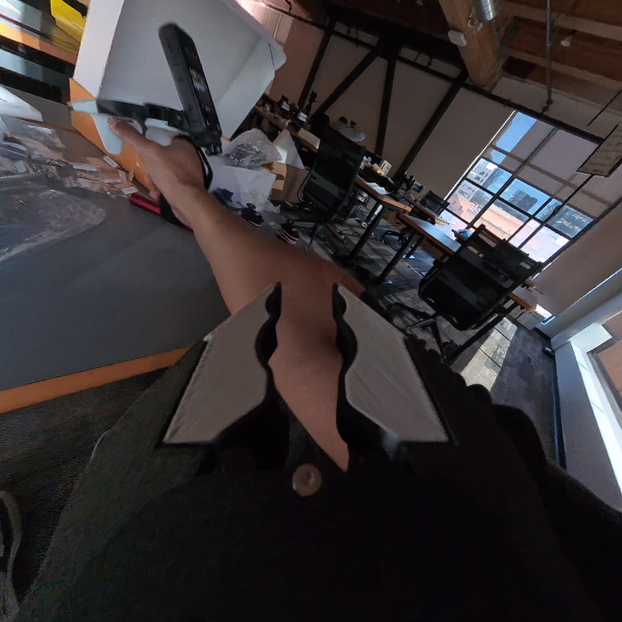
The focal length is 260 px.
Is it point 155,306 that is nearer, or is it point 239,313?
point 239,313

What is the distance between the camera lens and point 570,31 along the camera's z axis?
10.998 feet

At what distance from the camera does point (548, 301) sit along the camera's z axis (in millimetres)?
4807

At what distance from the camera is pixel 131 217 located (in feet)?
1.37

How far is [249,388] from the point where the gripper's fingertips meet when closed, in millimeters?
87

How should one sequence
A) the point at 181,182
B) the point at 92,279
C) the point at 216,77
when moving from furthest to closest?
the point at 216,77, the point at 181,182, the point at 92,279

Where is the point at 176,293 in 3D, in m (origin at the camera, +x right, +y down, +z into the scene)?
(-0.177, -0.023, 0.345)

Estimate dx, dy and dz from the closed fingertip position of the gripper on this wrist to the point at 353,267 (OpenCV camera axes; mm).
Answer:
(465, -469, 2719)

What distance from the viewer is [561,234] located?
4.60 m

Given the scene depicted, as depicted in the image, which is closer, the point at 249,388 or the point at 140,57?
the point at 249,388

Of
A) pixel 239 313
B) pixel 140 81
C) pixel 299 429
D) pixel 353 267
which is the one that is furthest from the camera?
pixel 353 267

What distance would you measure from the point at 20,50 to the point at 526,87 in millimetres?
6552

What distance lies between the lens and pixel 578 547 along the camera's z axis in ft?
0.56

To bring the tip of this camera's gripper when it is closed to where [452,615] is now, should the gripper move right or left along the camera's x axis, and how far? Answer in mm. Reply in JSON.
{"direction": "right", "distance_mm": 20}

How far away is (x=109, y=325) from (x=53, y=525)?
793mm

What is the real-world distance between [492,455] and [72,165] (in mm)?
656

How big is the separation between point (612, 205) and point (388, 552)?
641.7cm

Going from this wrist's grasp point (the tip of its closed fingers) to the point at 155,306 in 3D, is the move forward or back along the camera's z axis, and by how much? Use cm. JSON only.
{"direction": "forward", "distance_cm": 16.1}

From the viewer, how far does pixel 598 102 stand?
12.201 feet

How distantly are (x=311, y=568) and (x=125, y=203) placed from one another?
0.55 meters

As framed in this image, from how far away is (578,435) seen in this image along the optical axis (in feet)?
6.78

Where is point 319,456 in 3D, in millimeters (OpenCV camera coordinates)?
(32, 539, 963)

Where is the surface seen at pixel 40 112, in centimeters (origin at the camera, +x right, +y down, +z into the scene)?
(-54.9, -40.4, 53.1)

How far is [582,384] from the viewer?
2737mm

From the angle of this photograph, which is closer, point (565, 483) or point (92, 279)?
point (565, 483)

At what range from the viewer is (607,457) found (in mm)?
1695

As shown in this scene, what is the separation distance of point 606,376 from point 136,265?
4.11 m
